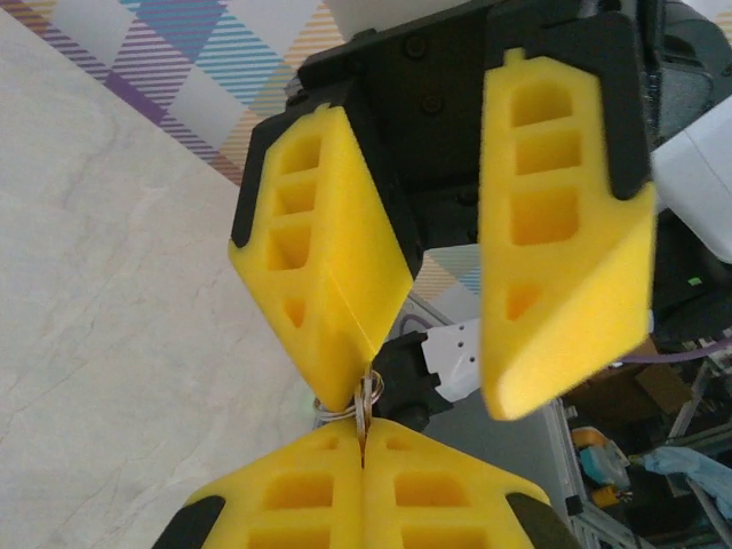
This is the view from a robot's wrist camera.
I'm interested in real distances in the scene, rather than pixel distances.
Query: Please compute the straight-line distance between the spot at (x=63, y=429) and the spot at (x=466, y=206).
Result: 14.0 inches.
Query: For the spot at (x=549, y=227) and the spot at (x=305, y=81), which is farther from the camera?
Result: The spot at (x=305, y=81).
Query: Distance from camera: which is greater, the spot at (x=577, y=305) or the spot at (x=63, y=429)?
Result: The spot at (x=63, y=429).
